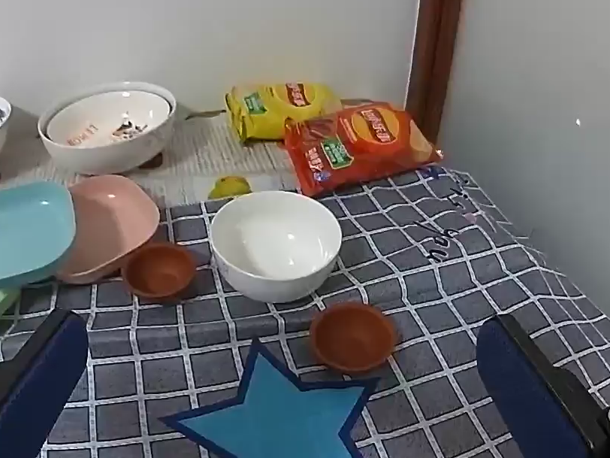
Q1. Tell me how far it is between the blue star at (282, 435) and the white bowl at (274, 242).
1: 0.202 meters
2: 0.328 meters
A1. 1

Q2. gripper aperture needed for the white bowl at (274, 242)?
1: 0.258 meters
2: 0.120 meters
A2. 2

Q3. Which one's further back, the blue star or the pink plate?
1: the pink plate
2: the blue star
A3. 1

